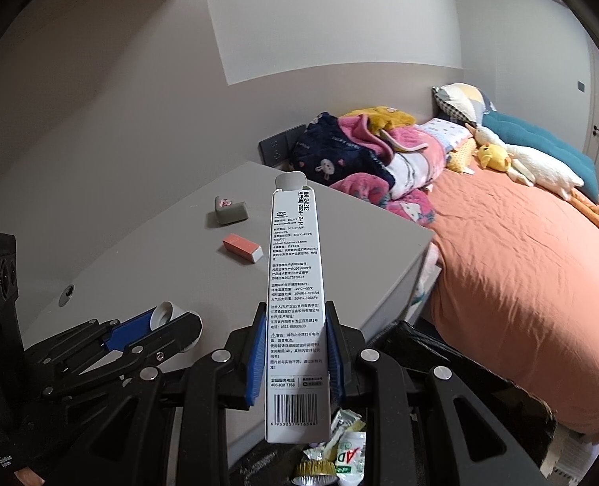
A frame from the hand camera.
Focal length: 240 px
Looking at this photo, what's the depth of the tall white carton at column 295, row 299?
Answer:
around 11.0 cm
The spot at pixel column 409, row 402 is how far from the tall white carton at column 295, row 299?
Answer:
around 6.8 cm
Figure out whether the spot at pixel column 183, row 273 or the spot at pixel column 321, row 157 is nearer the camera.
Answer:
the spot at pixel column 183, row 273
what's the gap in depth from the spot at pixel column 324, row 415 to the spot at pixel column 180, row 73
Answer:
around 30.7 cm
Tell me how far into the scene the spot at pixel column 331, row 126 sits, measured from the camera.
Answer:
around 60.2 cm
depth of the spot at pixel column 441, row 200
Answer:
around 81.0 cm
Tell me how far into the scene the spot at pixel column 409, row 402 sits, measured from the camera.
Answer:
around 6.2 cm
